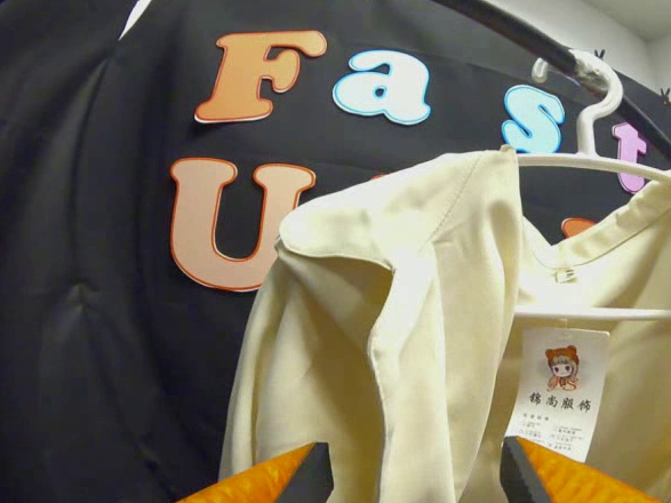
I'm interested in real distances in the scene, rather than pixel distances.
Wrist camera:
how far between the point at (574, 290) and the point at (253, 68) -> 0.86 metres
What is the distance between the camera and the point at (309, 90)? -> 0.77 metres
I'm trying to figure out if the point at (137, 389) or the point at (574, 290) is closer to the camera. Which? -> the point at (574, 290)
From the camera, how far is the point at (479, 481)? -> 0.18 metres
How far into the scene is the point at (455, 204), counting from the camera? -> 0.17 metres
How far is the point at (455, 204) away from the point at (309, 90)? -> 0.72 metres
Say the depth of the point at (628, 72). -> 0.79 metres
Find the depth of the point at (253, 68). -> 0.76 metres
